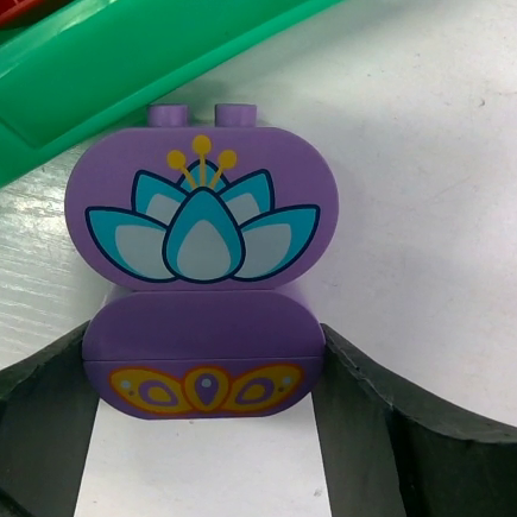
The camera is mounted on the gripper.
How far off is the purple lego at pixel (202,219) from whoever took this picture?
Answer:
4.2 in, roughly.
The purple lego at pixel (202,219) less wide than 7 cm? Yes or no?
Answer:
Yes.
